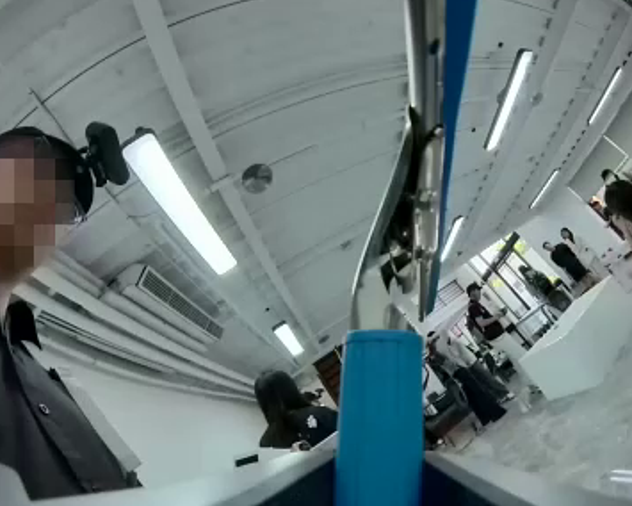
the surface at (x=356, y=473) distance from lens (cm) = 6.7
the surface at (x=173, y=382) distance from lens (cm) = 259.7
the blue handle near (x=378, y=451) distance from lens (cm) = 6.9
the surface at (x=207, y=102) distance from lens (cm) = 159.9
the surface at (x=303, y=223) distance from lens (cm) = 271.8
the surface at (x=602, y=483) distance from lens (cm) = 50.5
